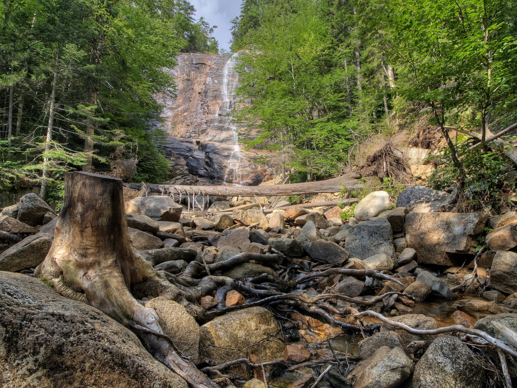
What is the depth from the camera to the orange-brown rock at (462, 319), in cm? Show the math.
Opposite edges: (451, 314), (474, 325)
Actual size across the line of sight ≈ 35.9 cm
Apparent size = √((474 − 451)² + (325 − 314)²) = 25 px
Focal length ≈ 270 px
Distance from the camera = focal length × actual size ÷ apparent size = 270 × 35.9 ÷ 25 = 387.7 cm
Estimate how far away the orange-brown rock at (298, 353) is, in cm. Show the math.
Opposite edges: (283, 353), (310, 354)
Actual size across the line of sight ≈ 31.0 cm
Apparent size = √((310 − 283)² + (354 − 353)²) = 27 px
Distance from the camera = focal length × actual size ÷ apparent size = 270 × 31.0 ÷ 27 = 310.0 cm
